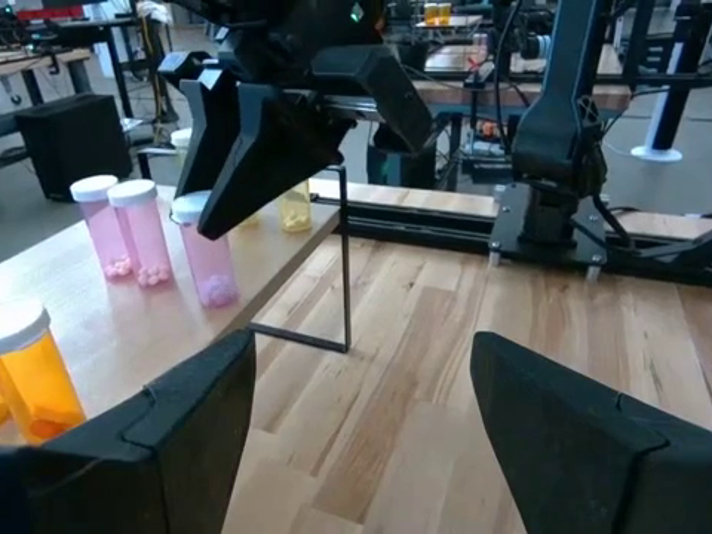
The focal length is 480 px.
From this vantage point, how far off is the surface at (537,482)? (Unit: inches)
Roughly 3.3 in from the viewpoint.

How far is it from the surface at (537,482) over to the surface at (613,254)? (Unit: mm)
It comes to 526 mm.

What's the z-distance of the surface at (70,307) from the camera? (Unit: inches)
About 10.7 in from the camera.

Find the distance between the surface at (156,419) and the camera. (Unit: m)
0.063 m or so.

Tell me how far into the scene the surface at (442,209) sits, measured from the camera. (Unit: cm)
Estimated at 69.5 cm.

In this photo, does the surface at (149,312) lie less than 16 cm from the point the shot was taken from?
no

